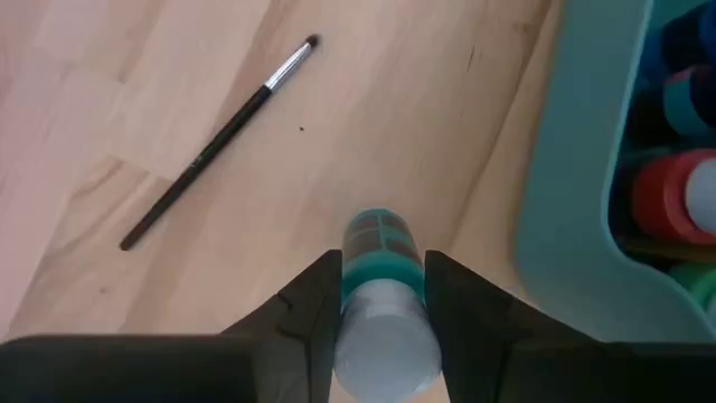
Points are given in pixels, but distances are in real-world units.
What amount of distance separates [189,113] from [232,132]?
0.023 meters

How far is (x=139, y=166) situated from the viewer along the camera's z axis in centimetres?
17.6

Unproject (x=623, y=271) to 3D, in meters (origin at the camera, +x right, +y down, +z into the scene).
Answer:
(0.081, 0.020, 0.108)

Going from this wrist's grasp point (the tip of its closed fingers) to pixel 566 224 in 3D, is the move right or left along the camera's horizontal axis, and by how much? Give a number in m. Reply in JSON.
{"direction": "right", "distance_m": 0.073}

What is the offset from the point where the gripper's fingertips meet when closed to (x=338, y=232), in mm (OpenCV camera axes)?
(-19, -4, 78)

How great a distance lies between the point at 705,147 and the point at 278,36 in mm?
207

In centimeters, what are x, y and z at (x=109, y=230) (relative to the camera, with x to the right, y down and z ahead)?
(-11.9, 1.3, 17.4)

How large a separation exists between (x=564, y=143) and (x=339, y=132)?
0.104m

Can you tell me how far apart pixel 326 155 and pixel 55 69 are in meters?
0.135

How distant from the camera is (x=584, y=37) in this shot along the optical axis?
0.162 m

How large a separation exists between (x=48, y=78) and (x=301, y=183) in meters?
0.130

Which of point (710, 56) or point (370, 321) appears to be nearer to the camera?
point (370, 321)

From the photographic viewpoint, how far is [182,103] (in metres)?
0.179

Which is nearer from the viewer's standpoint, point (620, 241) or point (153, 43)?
point (620, 241)

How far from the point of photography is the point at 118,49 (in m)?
0.176

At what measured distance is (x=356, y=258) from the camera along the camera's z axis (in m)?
0.120

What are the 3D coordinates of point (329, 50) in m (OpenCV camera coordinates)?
(-0.013, -0.079, 0.188)

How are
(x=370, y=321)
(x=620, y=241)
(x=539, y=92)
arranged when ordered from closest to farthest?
(x=370, y=321) < (x=620, y=241) < (x=539, y=92)

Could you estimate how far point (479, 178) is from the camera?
0.643ft

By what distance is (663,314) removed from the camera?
9.3 centimetres

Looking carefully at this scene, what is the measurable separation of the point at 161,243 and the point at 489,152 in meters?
0.176

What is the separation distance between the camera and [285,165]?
0.604 feet

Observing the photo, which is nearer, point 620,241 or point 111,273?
point 620,241

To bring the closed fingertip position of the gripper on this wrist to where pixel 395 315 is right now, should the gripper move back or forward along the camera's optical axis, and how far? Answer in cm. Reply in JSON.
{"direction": "back", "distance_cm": 2.2}

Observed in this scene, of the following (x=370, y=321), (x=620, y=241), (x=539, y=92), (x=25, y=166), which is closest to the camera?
(x=370, y=321)

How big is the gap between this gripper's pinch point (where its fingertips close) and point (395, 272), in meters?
0.003

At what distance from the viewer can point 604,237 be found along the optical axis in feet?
0.384
